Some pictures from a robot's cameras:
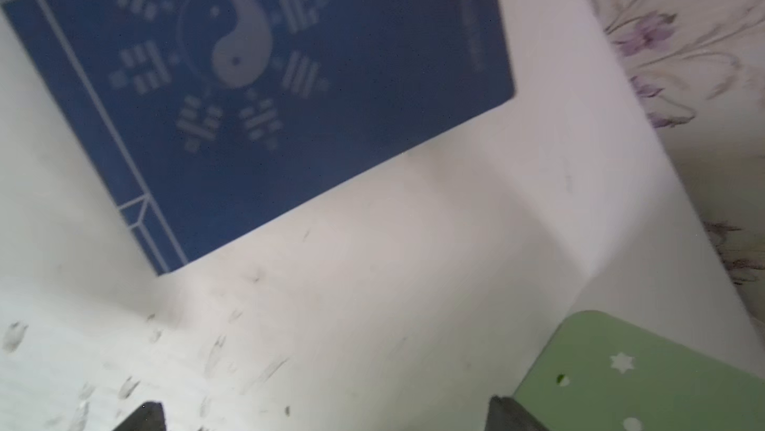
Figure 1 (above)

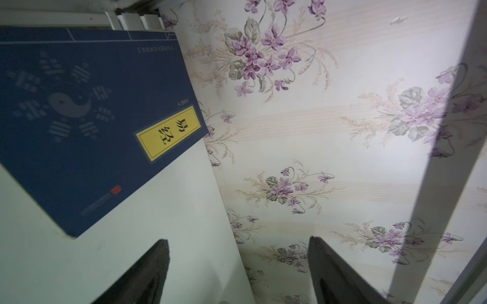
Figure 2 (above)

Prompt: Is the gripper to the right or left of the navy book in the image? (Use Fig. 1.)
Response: right

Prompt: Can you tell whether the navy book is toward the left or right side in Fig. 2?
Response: left

